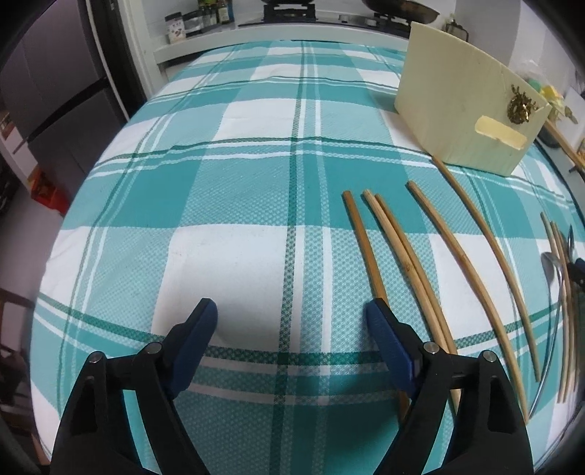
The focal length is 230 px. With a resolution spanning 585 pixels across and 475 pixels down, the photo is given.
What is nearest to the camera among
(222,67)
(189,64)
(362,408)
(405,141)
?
(362,408)

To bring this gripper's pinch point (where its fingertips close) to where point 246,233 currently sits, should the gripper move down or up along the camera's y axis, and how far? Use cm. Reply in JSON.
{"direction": "up", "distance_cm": 4.0}

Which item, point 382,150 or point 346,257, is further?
point 382,150

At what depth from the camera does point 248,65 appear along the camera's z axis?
0.32 meters

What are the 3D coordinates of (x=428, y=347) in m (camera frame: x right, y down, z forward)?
(0.054, 0.041, 0.069)

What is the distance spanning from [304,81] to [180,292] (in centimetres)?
30.6

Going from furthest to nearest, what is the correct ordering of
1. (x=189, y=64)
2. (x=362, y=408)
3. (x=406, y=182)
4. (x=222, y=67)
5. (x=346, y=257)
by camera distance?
(x=189, y=64)
(x=222, y=67)
(x=406, y=182)
(x=346, y=257)
(x=362, y=408)

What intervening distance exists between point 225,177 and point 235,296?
93 millimetres

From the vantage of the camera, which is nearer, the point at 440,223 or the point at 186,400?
the point at 186,400

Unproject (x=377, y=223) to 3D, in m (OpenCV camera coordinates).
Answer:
(0.057, -0.012, 0.142)

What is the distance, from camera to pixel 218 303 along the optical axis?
118 millimetres

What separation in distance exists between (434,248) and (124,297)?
8.36 inches

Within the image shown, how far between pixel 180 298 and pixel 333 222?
106 mm

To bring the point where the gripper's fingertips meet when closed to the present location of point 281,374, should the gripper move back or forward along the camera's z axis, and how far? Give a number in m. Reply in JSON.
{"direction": "back", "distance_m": 0.031}

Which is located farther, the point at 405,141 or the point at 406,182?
the point at 405,141

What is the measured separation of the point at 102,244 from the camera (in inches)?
5.43

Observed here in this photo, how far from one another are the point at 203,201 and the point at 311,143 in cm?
10.3

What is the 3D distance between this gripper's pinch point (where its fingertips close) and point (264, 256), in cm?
3.1

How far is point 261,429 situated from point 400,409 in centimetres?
7.3

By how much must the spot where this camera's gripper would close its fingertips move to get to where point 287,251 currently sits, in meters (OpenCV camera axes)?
(-0.001, -0.029, 0.003)

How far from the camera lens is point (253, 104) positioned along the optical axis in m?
0.23

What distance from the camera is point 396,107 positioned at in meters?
0.22

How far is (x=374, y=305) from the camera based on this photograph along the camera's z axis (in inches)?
4.10

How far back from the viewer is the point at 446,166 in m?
0.17

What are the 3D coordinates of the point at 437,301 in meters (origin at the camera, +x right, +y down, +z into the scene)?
(0.088, 0.036, 0.112)

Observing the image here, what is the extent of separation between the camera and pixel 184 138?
19.7 centimetres

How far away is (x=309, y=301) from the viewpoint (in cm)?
11.8
